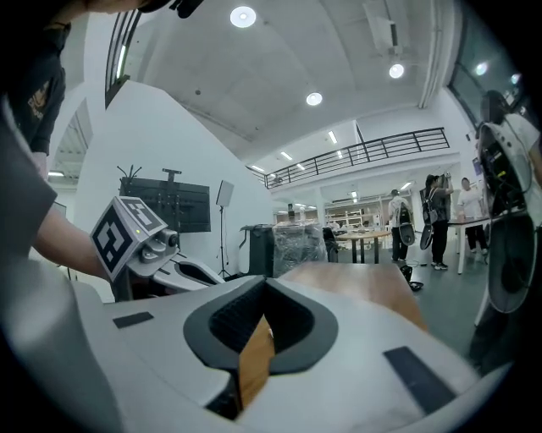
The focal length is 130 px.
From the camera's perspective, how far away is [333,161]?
184.55 inches

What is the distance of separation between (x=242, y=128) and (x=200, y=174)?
17.389 ft

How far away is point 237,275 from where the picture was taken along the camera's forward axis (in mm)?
2266

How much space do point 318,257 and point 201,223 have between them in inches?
62.59

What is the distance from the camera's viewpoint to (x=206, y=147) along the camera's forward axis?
220.1 cm

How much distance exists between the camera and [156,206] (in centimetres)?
124.1

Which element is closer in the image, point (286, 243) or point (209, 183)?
point (286, 243)

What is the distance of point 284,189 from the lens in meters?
5.609

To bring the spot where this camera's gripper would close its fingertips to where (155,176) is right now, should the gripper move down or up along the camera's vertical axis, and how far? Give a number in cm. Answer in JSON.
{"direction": "up", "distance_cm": 60.5}

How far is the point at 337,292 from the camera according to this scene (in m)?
0.457

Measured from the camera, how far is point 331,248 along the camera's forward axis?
6.743 feet

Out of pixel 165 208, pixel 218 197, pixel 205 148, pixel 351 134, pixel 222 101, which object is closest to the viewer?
pixel 165 208

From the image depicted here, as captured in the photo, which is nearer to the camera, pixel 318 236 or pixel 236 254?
pixel 318 236

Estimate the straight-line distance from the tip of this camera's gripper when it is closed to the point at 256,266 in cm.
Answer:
206.4

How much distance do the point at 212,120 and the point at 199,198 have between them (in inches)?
214.96

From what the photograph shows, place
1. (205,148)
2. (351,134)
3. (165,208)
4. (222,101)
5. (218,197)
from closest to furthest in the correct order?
1. (165,208)
2. (218,197)
3. (205,148)
4. (222,101)
5. (351,134)

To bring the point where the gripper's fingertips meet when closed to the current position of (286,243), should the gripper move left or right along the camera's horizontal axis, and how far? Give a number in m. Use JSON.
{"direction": "right", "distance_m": 0.236}

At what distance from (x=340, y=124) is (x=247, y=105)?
400.6 cm

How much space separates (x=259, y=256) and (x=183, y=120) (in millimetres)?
2833

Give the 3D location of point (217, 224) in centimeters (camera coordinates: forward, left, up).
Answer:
(213.1, 85.9, -15.6)

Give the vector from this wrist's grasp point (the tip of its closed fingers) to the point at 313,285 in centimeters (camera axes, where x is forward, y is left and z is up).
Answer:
(44.4, -23.1, -28.2)

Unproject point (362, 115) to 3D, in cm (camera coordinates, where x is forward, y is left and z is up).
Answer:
(367.5, -387.3, 405.6)

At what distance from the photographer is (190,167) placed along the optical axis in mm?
1896

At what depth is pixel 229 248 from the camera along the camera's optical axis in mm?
2256

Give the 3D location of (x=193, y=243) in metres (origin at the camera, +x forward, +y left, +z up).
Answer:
(1.737, 1.091, -0.411)

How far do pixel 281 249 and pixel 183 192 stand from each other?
1.488 metres

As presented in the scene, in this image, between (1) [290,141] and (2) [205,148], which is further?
(1) [290,141]
